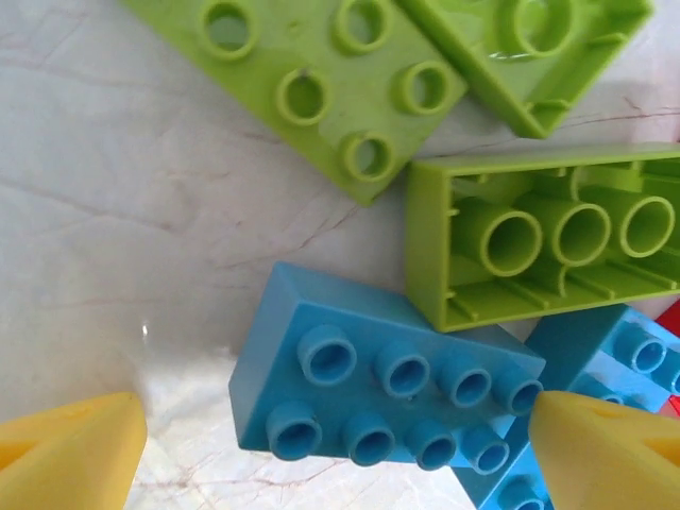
How far from the camera would you say the blue eight-stud brick seen at (383, 388) is in inches? A rough figure will do.
Close to 3 inches.
distance from camera to the surface at (313, 390) in inches? A rough figure will do.
3 inches from the camera.
Estimate the distance between the camera and the upturned lime green brick seen at (553, 239). In inches, please. A rough figure will do.
Looks like 3 inches.
I'm wondering how far the blue eight-stud brick seen at (383, 388) is from the upturned lime green brick seen at (553, 239). In inches, please. A rough figure will do.
The distance is about 2 inches.
